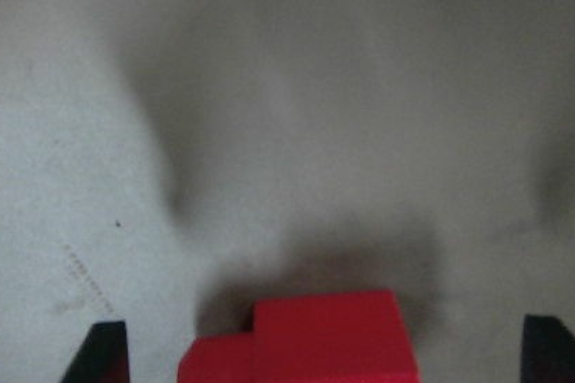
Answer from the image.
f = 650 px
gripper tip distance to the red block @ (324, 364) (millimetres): 11
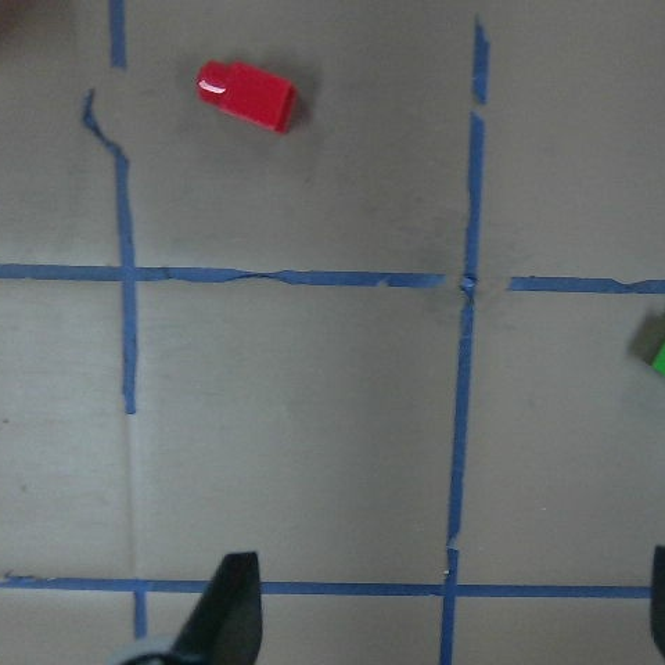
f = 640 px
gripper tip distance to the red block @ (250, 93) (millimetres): 329
